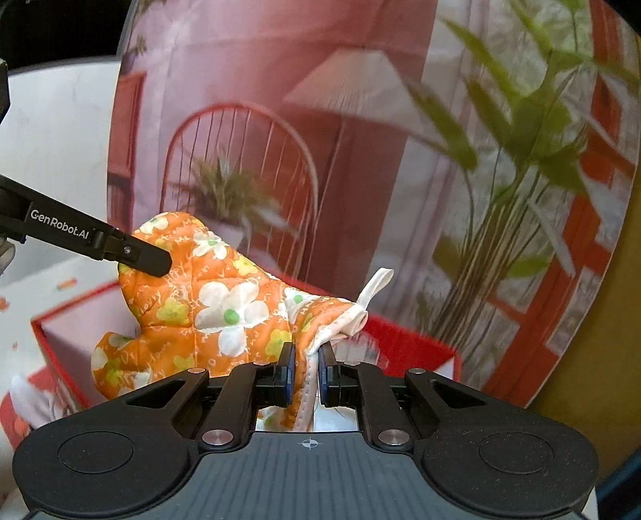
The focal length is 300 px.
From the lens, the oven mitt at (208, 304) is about 0.182m away.
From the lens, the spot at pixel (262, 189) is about 0.548m away.
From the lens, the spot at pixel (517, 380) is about 0.444m away.
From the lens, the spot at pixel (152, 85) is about 0.590m away.
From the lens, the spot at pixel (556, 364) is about 0.400m away.
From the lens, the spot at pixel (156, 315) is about 0.176m away.
